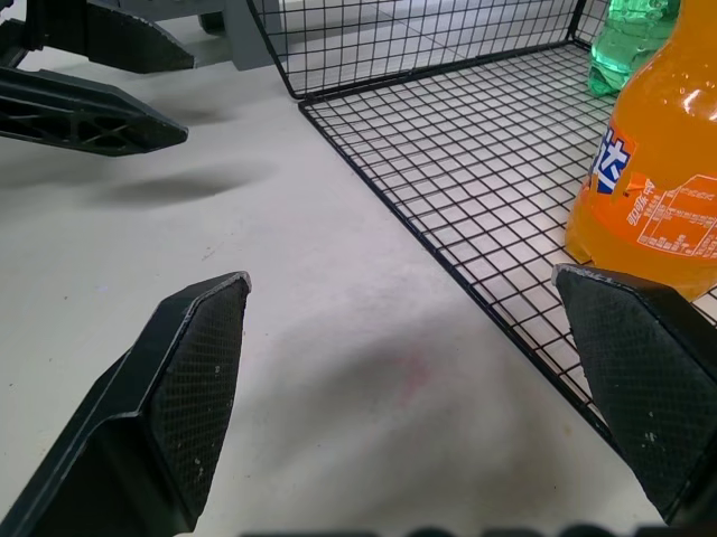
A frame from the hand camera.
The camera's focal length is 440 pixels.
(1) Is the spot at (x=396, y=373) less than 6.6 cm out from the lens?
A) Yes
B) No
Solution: B) No
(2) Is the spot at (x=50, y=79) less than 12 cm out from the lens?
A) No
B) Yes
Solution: A) No
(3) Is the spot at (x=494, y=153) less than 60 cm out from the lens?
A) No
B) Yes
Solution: B) Yes
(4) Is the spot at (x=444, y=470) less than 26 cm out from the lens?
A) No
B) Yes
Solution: B) Yes
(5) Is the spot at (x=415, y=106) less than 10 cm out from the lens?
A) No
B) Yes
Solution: A) No
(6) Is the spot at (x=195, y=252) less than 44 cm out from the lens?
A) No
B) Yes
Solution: B) Yes
